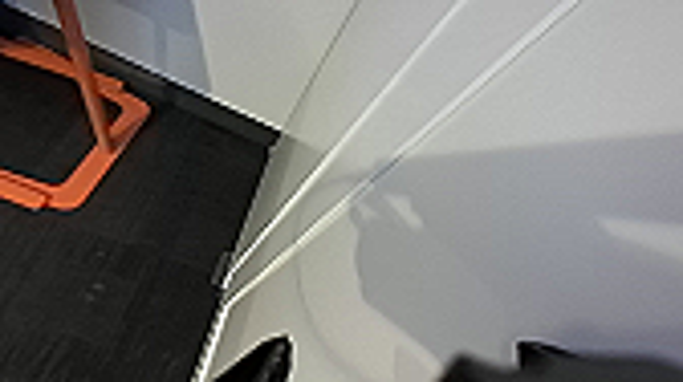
[request] Of the surface at [99, 172] and the surface at [34, 359], which is a longer way from the camera? Answer in JSON.
[reply] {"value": "surface at [99, 172]"}
[request] Is the surface at [50, 38] farther from the camera than the surface at [42, 270], or is it the other way around? Answer in JSON.
[reply] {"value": "surface at [50, 38]"}
[request] What's the camera depth reading for the surface at [323, 38], in cm? Roughly is fine. Answer in JSON.
[reply] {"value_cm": 97}
[request] At what distance from the camera does the surface at [189, 71] appear, in cm? Roughly is fine. Answer in JSON.
[reply] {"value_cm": 111}
[request] Depth to the surface at [132, 197], please. [cm] Roughly is fine. Answer in JSON.
[reply] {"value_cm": 102}
[request] What's the spatial distance between the surface at [42, 270] and the surface at [189, 71], in cm? Roughly is fine. Answer in JSON.
[reply] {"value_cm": 66}
[request] What distance separates the surface at [34, 359] from the surface at [323, 38], in cm? Roughly is fine. Answer in JSON.
[reply] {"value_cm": 101}
[request] The surface at [50, 38] is how far from the surface at [99, 172], in cm? Roughly is fine. Answer in JSON.
[reply] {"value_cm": 46}
